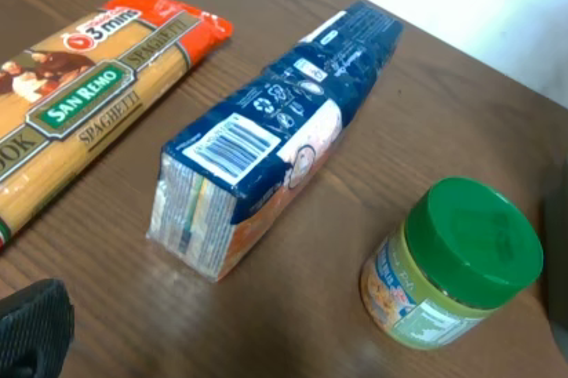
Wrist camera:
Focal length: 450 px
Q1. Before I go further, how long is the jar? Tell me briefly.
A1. The length of the jar is about 0.100 m.

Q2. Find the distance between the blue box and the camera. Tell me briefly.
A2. In camera coordinates, the blue box has a depth of 0.235 m.

